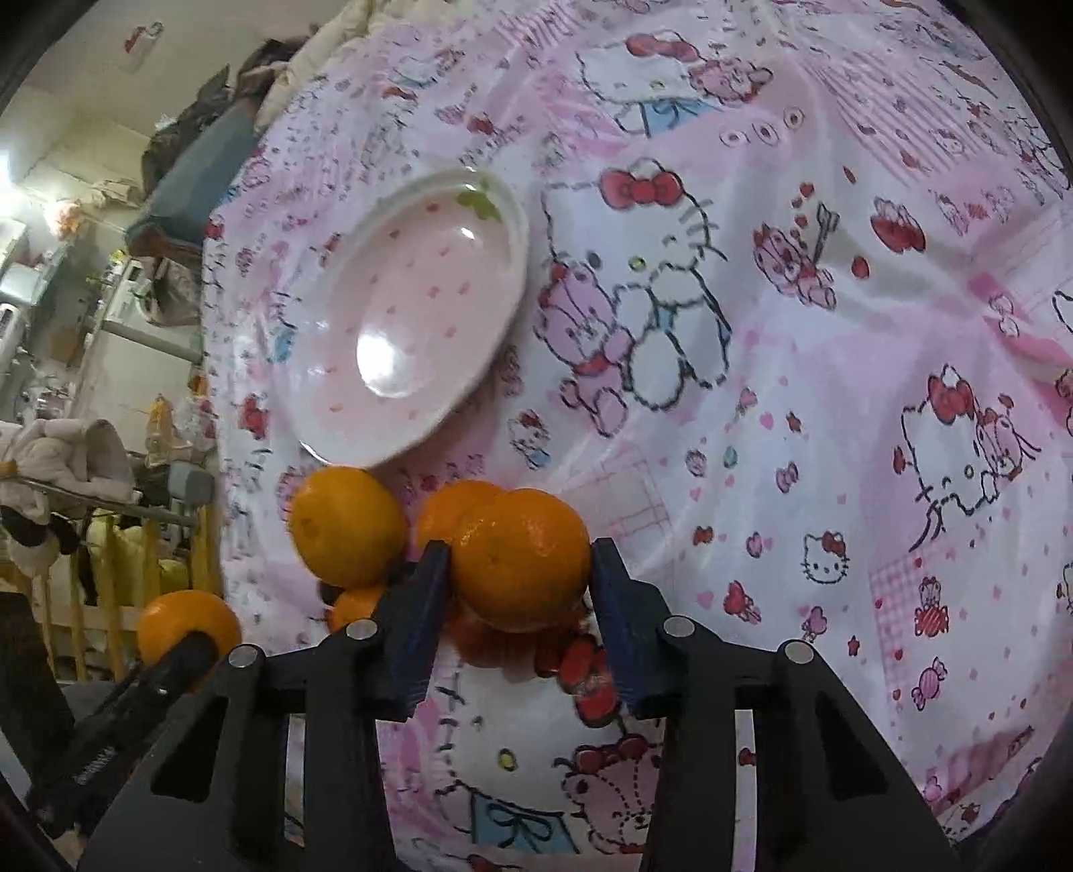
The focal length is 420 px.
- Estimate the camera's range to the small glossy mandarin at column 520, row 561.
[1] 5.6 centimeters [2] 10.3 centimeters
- [2]
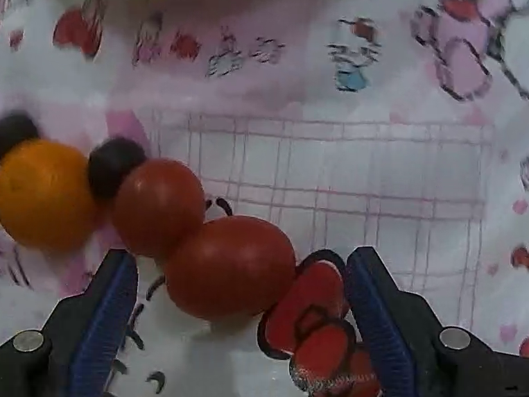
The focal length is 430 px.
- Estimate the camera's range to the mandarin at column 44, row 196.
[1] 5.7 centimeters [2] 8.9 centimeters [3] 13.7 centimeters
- [3]
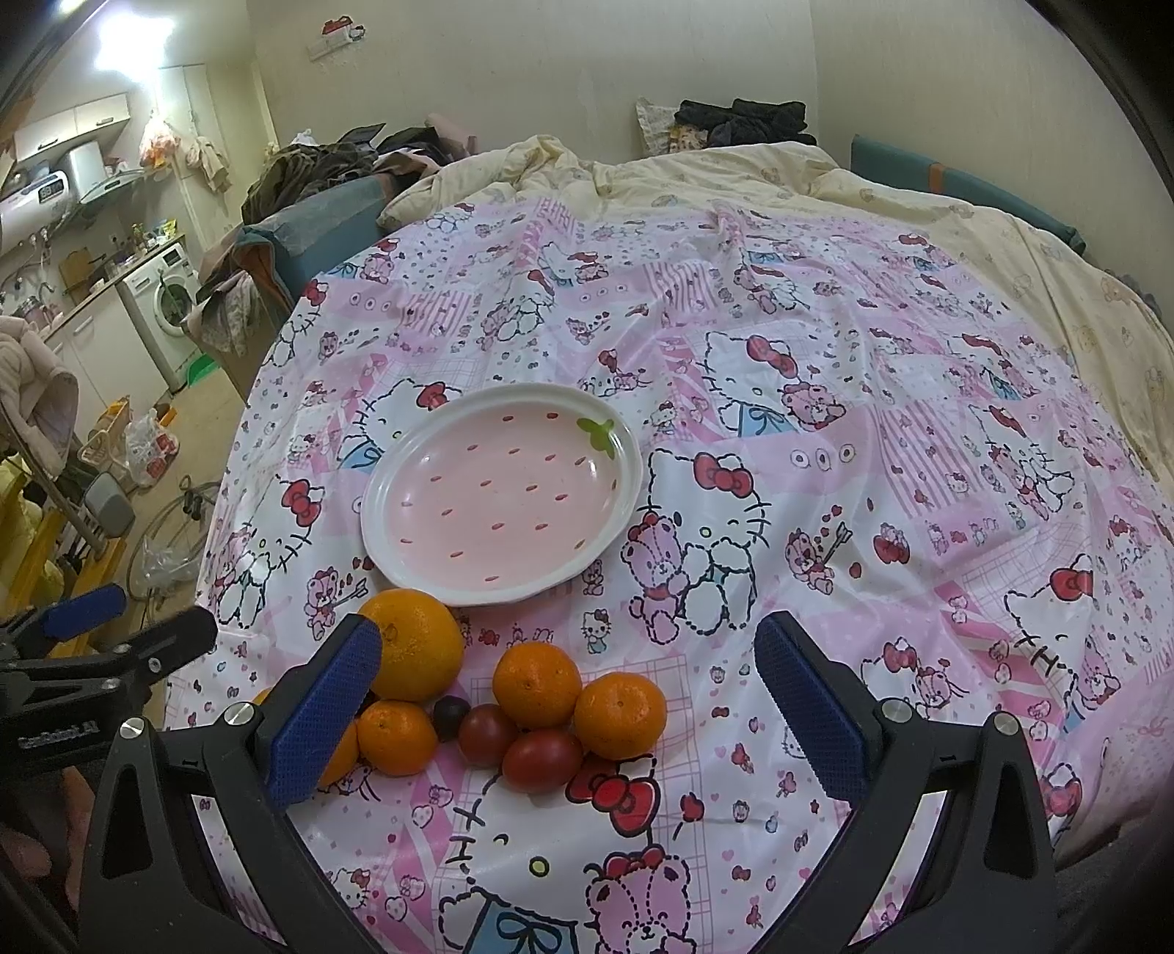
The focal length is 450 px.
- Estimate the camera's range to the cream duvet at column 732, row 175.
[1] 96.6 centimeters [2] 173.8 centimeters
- [1]
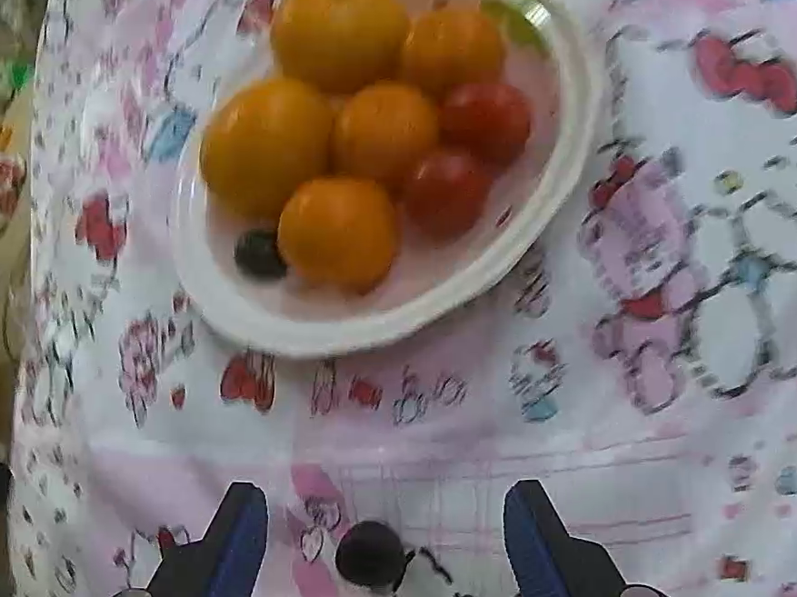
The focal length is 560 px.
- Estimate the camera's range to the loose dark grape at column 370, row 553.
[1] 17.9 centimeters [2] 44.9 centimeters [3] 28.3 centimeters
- [1]
